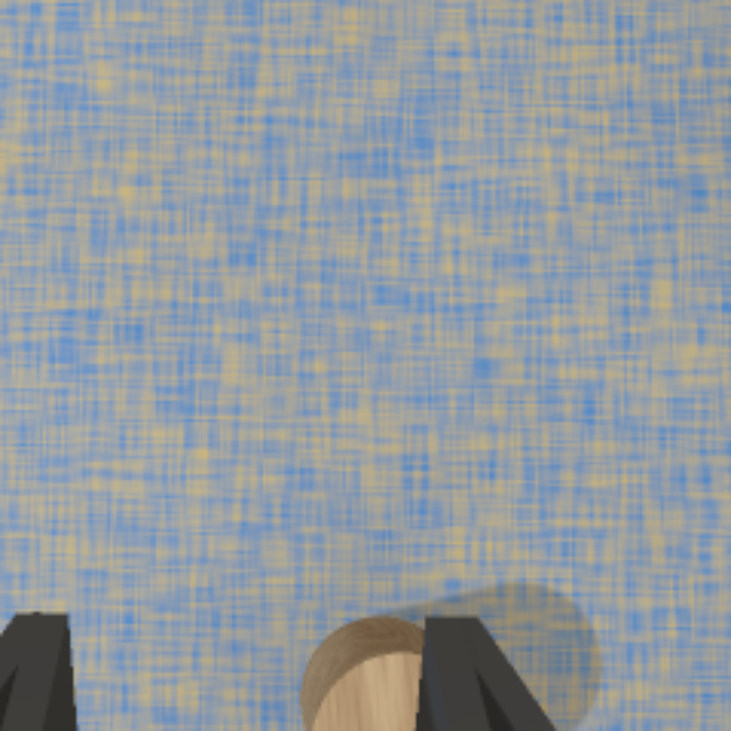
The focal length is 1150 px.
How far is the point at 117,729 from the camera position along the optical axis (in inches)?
9.23

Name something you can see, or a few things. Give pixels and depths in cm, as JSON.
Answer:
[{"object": "cylinder", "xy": [368, 726], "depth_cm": 21.3}]

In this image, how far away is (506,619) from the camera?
0.802 feet

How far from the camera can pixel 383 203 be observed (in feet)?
0.786

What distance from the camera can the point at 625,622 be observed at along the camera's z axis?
24.8 centimetres

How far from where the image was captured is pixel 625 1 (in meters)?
0.245

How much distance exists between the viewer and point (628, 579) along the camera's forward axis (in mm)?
247
